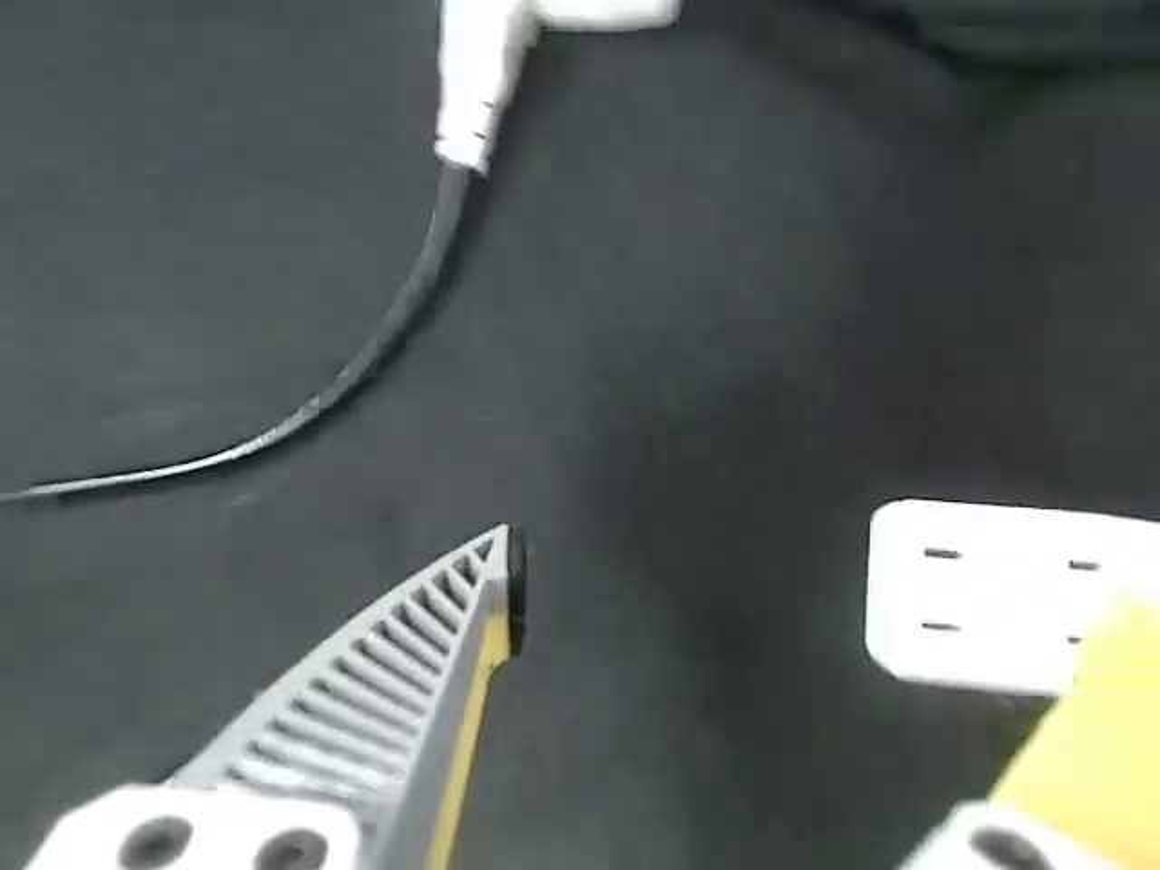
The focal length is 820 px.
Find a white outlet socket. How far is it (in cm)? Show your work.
Location: (985, 593)
Edge pixels: (1005, 691), (1018, 508)
Span in pixels = sqrt((1018 - 1005)**2 + (691 - 508)**2) = 183 px
Physical span ~ 2.9 cm
Distance from the camera = focal length * physical span / span in pixels = 820 * 2.9 / 183 = 13.0 cm
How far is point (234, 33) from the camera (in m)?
0.19
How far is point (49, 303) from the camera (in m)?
0.19
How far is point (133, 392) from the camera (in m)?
0.18
